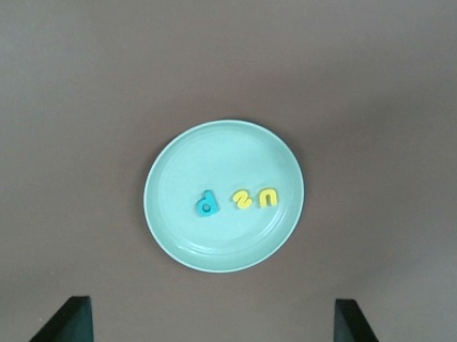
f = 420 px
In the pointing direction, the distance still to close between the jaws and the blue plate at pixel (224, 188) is 36.3cm.
